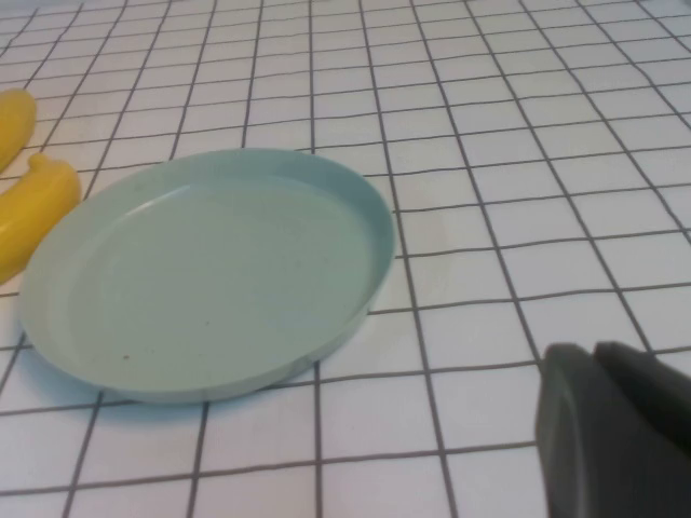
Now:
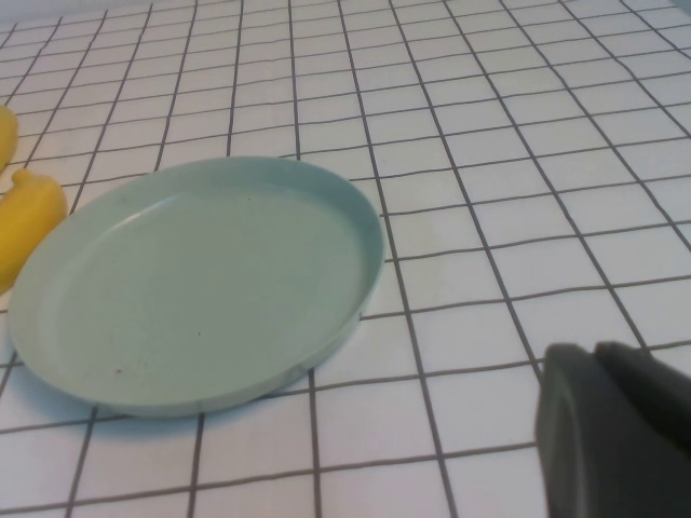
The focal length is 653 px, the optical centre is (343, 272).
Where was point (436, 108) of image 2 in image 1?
[452, 107]
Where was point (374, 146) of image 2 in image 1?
[388, 143]
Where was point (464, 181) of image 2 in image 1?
[478, 181]
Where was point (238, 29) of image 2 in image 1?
[257, 22]
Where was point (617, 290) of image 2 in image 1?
[625, 294]
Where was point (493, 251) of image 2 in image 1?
[504, 252]
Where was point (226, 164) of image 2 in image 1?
[239, 156]
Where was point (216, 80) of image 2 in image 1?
[234, 72]
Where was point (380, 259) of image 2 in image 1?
[390, 255]
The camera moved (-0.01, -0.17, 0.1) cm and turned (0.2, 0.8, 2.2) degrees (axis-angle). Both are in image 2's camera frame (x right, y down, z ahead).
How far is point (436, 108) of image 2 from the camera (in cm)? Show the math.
Match in image 1: (452, 107)
Lens distortion: small
Corrected for the turn = (452, 107) rotated by (-0.2, -0.8, -2.2) degrees = (436, 106)
Shift in y = 106 - 108 = -2 px, too small to triangulate
Estimated depth ≈ 47.1 cm
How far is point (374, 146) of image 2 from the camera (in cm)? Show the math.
Match in image 1: (388, 143)
Lens distortion: small
Corrected for the turn = (388, 143) rotated by (-0.2, -0.8, -2.2) degrees = (374, 144)
Shift in y = 144 - 146 = -2 px, too small to triangulate
Estimated depth ≈ 44.1 cm
